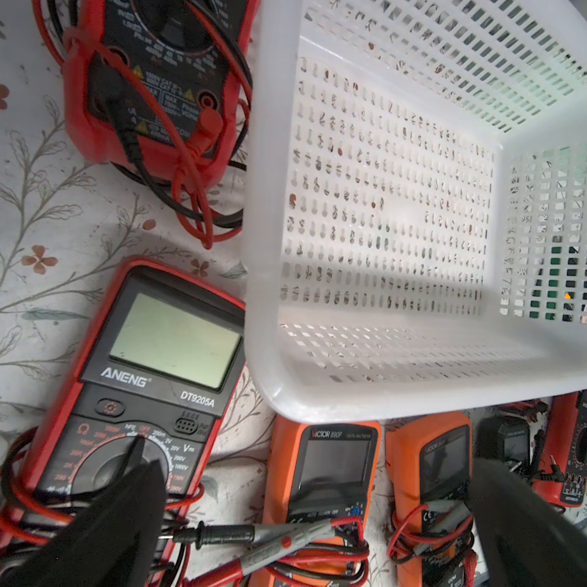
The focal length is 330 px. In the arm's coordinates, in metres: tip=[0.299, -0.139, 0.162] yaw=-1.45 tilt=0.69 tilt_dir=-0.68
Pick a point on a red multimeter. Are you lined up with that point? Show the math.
Red multimeter: pixel (159, 367)
Spot straight below the gripper: (213, 381)
Offset right in the picture ≈ -0.029 m
Offset up in the picture ≈ 0.012 m
Picture right, in the arm's axes = (cos(yaw), sin(yaw)) = (cos(-1.45), sin(-1.45)) = (0.121, -0.993)
Picture up, in the arm's axes = (-sin(yaw), cos(yaw)) = (0.993, 0.121)
Move = offset right · picture right + offset up · picture up = -0.029 · (0.121, -0.993) + 0.012 · (0.993, 0.121) = (0.008, 0.030) m
New position = tip + move = (0.299, -0.139) + (0.008, 0.030) = (0.307, -0.109) m
Length of the move = √(0.008² + 0.030²) = 0.031 m
Lined up (within 0.02 m)? 0.031 ≥ 0.02, so no
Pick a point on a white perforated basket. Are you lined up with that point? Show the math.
White perforated basket: pixel (257, 214)
Spot straight below the gripper: (213, 381)
Offset right in the picture ≈ -0.001 m
Offset up in the picture ≈ 0.079 m
Picture right, in the arm's axes = (cos(yaw), sin(yaw)) = (cos(-1.45), sin(-1.45)) = (0.121, -0.993)
Picture up, in the arm's axes = (-sin(yaw), cos(yaw)) = (0.993, 0.121)
Move = offset right · picture right + offset up · picture up = -0.001 · (0.121, -0.993) + 0.079 · (0.993, 0.121) = (0.078, 0.011) m
New position = tip + move = (0.299, -0.139) + (0.078, 0.011) = (0.377, -0.128) m
Length of the move = √(0.078² + 0.011²) = 0.079 m
Lined up (within 0.02 m)? 0.079 ≥ 0.02, so no
